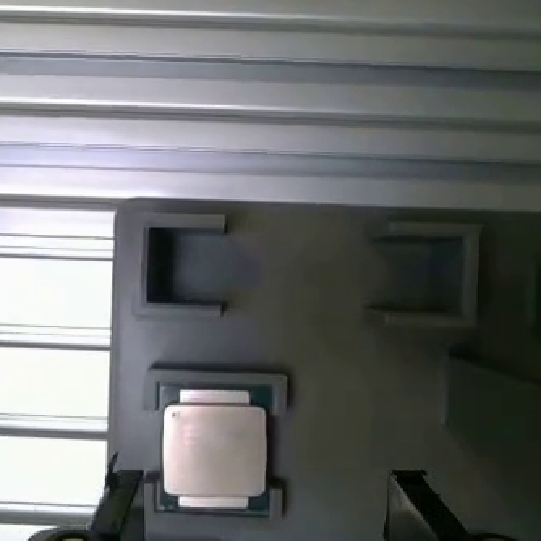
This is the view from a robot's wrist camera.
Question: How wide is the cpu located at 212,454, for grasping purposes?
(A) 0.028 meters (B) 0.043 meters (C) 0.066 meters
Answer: (B)

